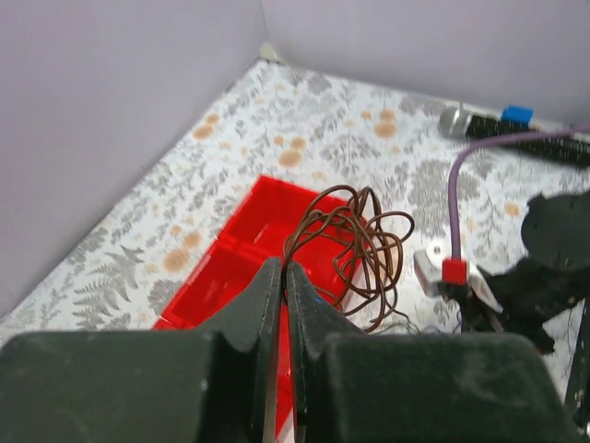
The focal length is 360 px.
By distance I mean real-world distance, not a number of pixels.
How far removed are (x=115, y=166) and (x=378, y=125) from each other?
1.559 feet

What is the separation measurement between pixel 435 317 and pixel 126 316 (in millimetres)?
427

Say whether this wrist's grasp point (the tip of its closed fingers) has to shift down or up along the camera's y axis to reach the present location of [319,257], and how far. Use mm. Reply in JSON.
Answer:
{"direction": "down", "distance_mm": 30}

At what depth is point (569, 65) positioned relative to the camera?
22.36 inches

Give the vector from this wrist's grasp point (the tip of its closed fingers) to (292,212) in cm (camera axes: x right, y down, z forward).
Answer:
(0.9, -3.6, 40.4)

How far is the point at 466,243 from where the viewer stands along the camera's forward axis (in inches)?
20.10

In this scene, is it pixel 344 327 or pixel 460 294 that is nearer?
pixel 344 327

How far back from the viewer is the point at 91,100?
542mm

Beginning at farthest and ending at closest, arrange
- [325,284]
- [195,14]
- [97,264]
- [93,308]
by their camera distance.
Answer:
[195,14]
[97,264]
[93,308]
[325,284]

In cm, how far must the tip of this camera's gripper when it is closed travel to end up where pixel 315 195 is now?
35.5

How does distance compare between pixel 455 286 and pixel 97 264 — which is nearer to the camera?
pixel 455 286

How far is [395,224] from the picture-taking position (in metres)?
0.544

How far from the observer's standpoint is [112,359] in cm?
3.2

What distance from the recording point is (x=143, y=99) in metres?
0.623

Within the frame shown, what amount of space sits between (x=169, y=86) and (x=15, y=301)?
0.439 m

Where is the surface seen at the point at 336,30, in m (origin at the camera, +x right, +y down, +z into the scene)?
(0.102, -0.401, 0.743)

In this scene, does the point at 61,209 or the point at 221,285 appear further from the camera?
the point at 61,209

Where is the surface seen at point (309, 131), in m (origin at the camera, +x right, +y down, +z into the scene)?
(0.041, -0.176, 0.685)

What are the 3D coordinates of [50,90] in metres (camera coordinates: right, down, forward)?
(-0.323, -0.182, 0.486)

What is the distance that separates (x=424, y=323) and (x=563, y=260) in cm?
22.7

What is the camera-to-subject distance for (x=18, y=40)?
1.425ft

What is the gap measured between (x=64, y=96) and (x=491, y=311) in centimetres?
59.2

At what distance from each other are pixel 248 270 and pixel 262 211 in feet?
0.341

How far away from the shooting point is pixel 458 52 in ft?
2.096

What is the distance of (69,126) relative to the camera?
0.528m

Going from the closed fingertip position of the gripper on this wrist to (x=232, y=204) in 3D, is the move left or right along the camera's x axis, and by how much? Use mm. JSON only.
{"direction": "left", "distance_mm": 91}

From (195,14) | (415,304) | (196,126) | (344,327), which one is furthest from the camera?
(196,126)
